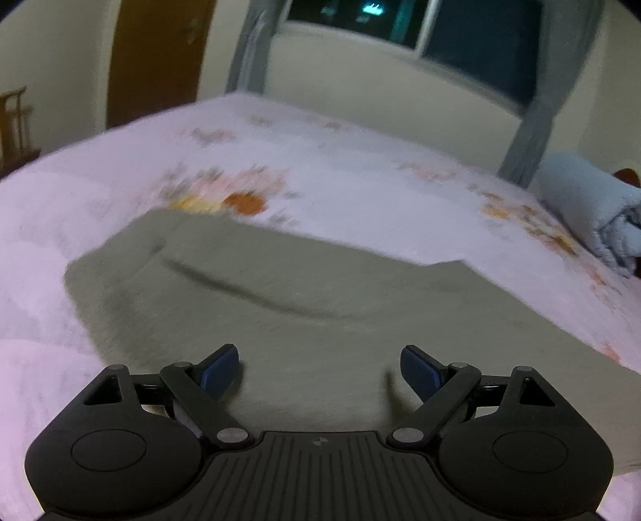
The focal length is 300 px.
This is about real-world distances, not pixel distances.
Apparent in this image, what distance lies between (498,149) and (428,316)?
1.804 metres

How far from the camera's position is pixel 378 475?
0.049m

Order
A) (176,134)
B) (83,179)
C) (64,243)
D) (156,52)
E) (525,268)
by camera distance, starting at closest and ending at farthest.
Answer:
(64,243)
(83,179)
(525,268)
(176,134)
(156,52)

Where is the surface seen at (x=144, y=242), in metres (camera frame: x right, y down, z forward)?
(-0.136, -0.028, 0.203)

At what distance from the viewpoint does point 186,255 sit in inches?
8.25

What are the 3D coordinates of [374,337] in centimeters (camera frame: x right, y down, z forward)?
(4.1, 4.4, 21.6)

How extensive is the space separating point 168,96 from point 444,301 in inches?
78.77

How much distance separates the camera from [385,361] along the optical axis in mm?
197

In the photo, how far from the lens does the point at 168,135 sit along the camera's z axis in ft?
1.670

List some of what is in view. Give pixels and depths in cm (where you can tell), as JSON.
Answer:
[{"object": "rolled pale blue blanket", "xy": [592, 209]}, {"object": "brown door", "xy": [156, 55], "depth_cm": 129.6}, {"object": "dark window", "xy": [460, 36]}, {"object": "pink floral bed sheet", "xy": [341, 160], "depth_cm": 60.0}]

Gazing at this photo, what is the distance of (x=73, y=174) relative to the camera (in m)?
0.315

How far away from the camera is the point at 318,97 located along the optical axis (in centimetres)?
146.6

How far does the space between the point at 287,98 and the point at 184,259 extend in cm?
163.0

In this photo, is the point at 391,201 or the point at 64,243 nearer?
the point at 64,243

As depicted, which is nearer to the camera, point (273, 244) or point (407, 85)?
point (273, 244)

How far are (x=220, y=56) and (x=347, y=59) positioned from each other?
743mm

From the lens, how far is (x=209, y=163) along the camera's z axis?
441 mm

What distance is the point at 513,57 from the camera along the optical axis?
115.9 centimetres
